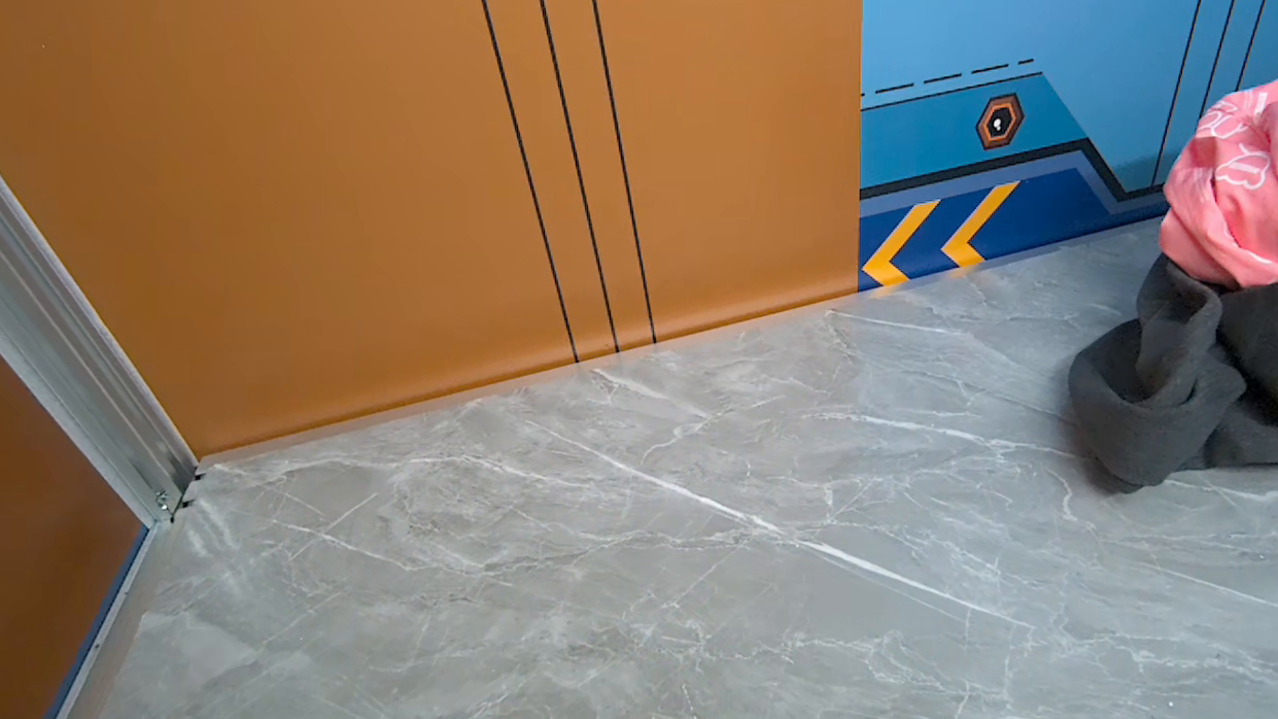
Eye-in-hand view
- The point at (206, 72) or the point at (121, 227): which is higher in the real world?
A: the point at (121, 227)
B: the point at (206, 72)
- B: the point at (206, 72)
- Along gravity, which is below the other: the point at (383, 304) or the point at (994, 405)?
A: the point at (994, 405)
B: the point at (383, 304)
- A: the point at (994, 405)
